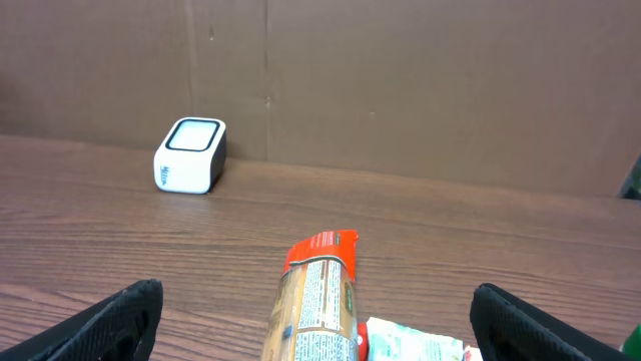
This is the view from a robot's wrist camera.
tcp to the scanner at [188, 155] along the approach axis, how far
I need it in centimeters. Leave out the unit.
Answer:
38.9
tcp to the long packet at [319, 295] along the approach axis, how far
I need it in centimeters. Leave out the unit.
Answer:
11.7
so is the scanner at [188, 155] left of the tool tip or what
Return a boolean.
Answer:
True
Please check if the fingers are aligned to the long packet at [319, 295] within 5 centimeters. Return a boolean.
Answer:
False
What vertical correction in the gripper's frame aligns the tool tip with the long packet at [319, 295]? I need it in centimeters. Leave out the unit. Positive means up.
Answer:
-11.2
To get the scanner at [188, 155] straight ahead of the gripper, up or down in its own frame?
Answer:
down
